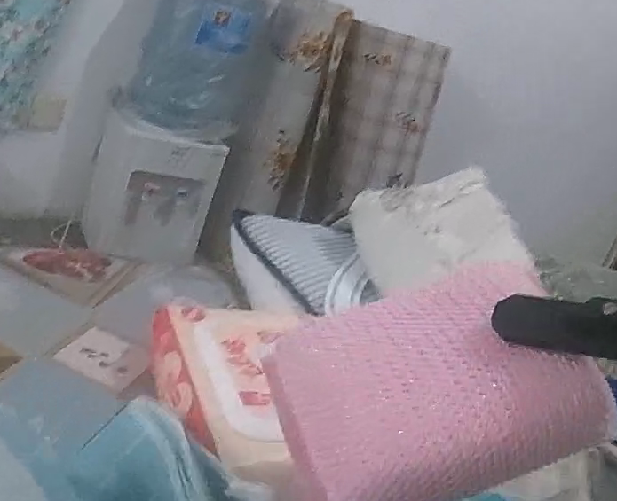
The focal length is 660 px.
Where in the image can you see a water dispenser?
(170, 154)

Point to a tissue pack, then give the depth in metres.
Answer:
(214, 385), 0.348 metres

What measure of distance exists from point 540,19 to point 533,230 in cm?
83.6

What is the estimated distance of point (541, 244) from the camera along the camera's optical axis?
255.6 cm

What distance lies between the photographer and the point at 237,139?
5.848ft

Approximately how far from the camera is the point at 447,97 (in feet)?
6.881

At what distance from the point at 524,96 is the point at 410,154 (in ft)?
2.009

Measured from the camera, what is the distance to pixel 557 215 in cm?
253.1

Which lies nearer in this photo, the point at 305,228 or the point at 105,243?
the point at 305,228

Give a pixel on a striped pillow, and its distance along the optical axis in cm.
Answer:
(294, 265), 58.2 cm

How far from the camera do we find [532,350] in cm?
21.5

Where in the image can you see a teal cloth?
[143,465]

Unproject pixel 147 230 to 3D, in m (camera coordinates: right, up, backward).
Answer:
(-0.412, 0.060, -1.682)

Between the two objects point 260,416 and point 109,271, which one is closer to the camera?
point 260,416

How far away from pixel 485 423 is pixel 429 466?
2.4 cm

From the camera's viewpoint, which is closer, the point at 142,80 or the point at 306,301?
the point at 306,301

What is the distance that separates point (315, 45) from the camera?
1.704 m

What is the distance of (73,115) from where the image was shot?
168.9 centimetres

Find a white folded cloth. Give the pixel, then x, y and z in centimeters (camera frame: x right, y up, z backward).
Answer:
(445, 234), at (11.3, 1.5, -54.6)

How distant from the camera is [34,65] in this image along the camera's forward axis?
158.3cm

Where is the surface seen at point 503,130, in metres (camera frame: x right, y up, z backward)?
(0.670, 0.435, -2.239)

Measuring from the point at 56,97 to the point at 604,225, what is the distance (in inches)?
87.05
